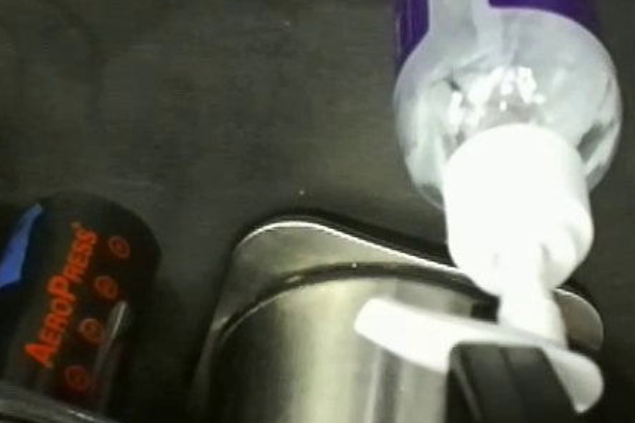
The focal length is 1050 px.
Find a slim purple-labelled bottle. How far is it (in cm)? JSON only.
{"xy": [506, 56], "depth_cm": 19.8}
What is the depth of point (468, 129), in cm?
19.9
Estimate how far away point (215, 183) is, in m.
0.426
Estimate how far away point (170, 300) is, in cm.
47.9
